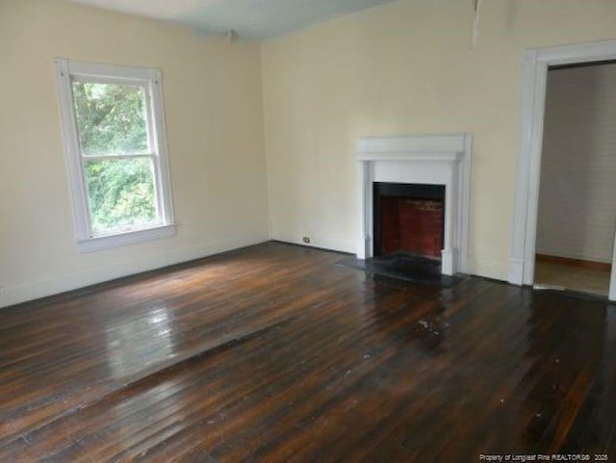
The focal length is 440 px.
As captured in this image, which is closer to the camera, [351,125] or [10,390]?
[10,390]

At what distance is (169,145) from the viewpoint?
501 cm

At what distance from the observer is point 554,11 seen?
141 inches

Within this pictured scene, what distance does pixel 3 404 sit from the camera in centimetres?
245

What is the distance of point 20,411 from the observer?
2.38 m

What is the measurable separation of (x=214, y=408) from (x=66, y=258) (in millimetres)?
2807

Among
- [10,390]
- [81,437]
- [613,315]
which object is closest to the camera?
[81,437]

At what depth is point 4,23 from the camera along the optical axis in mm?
3748

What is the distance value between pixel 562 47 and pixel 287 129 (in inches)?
126

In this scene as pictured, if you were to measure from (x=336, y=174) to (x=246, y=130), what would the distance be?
1378 mm

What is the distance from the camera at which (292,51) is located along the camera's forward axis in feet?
18.0

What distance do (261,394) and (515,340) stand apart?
1736 mm

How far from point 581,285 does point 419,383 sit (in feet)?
8.06

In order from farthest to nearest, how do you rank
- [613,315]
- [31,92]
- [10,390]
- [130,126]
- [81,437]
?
[130,126] → [31,92] → [613,315] → [10,390] → [81,437]

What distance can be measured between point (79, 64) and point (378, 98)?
299cm

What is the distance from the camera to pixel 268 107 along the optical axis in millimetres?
5930

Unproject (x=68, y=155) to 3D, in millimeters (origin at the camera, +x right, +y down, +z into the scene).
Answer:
(-2268, -721, 4219)

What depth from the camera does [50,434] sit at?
2168 mm

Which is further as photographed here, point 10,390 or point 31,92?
point 31,92

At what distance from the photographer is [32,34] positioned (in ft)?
12.8

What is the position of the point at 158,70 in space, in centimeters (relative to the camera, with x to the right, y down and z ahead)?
(-162, -174, 481)

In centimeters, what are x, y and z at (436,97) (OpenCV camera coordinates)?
(126, -132, 438)

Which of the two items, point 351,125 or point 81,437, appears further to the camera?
point 351,125
